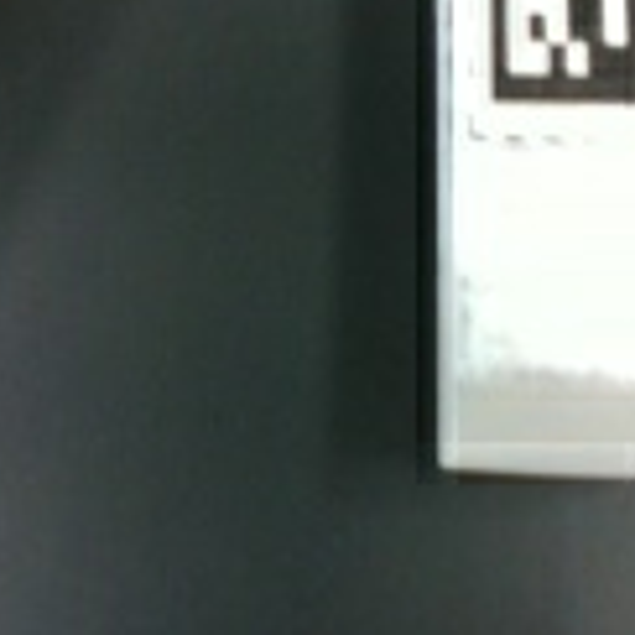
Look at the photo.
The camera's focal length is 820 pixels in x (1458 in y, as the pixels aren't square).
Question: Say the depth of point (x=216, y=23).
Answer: approx. 145 mm

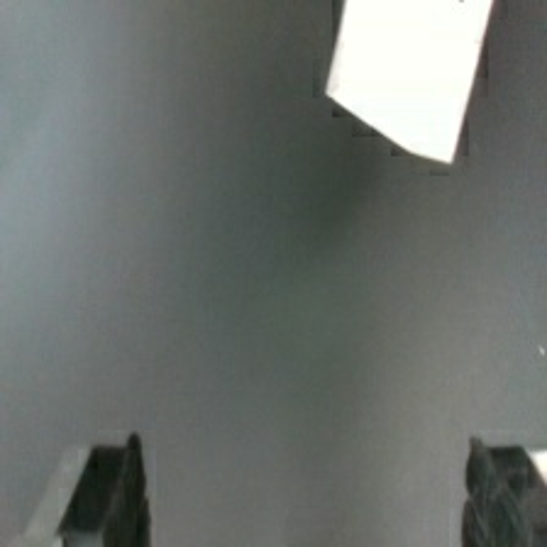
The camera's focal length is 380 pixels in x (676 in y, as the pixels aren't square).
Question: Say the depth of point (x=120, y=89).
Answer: approx. 127 mm

